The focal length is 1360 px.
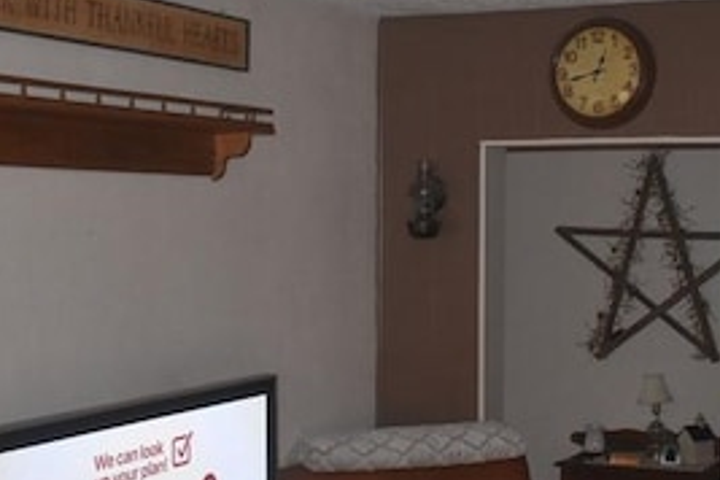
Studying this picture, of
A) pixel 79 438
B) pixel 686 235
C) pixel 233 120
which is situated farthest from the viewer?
pixel 686 235

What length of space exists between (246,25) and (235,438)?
1.35 metres

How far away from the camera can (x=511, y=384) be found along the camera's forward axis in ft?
20.5

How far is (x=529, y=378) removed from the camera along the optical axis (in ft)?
20.4

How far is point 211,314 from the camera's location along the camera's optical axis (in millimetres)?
4189

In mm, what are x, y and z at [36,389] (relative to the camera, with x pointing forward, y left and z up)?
(3501, 813, -378)

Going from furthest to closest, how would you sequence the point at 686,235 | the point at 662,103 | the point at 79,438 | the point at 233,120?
1. the point at 686,235
2. the point at 662,103
3. the point at 233,120
4. the point at 79,438

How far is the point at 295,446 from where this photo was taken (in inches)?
179

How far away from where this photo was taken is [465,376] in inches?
199

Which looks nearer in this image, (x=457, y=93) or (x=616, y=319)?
(x=457, y=93)

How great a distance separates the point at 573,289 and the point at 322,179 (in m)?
1.81

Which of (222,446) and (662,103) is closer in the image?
(222,446)

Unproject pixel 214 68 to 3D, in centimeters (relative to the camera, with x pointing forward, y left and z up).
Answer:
(422, 44, 53)

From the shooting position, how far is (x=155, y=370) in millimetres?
3943

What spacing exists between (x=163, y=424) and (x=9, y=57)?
0.99 meters

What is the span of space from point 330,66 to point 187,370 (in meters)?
1.33

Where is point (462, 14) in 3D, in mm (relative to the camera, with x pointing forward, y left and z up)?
(4993, -380, 832)

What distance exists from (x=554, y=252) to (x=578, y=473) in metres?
1.21

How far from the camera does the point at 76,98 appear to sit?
12.0 ft

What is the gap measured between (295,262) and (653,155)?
202cm

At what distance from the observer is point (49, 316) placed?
3.55 m

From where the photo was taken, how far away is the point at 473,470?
179 inches
